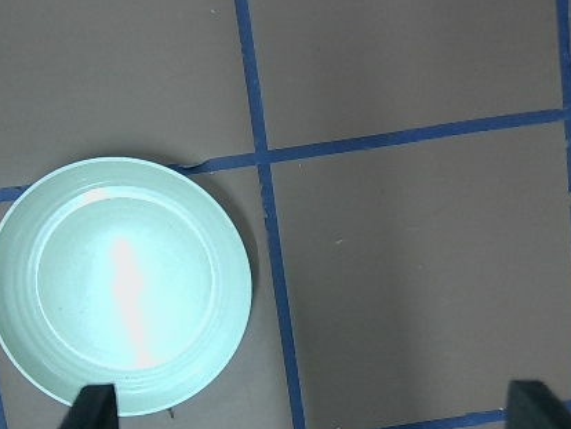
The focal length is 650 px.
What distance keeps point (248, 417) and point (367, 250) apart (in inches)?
6.56

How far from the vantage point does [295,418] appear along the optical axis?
522mm

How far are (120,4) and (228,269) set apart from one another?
0.21 metres

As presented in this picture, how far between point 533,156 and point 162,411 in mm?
357

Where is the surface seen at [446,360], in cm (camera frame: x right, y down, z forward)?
(13.0, 11.9, 52.3)

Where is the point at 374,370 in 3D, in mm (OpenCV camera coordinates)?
(72, 126, 521)

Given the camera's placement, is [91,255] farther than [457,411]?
No

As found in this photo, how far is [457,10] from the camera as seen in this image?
494 millimetres

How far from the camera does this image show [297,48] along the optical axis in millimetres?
490

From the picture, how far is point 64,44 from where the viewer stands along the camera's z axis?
48.0 cm

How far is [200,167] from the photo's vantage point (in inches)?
19.51

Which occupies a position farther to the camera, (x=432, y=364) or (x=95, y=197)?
(x=432, y=364)

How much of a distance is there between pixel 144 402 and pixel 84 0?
1.006 feet

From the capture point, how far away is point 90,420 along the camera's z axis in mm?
121

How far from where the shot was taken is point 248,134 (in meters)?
0.49

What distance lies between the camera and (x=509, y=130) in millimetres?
506

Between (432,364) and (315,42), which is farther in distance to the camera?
(432,364)

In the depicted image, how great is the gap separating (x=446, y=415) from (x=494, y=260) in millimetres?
134

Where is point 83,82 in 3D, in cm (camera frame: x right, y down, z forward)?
(-15.2, -9.9, 48.3)

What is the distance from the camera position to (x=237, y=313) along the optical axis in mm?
495

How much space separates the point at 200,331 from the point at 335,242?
0.418 ft
